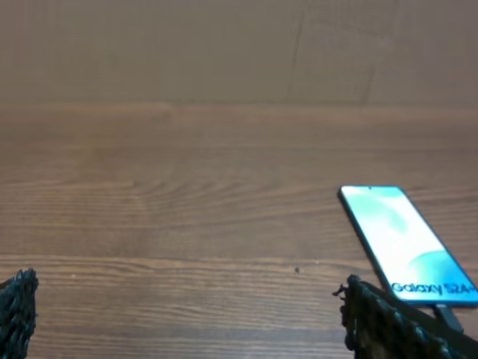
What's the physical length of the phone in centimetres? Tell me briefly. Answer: around 15.2 centimeters
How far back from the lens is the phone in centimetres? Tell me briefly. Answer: Around 28.8 centimeters.
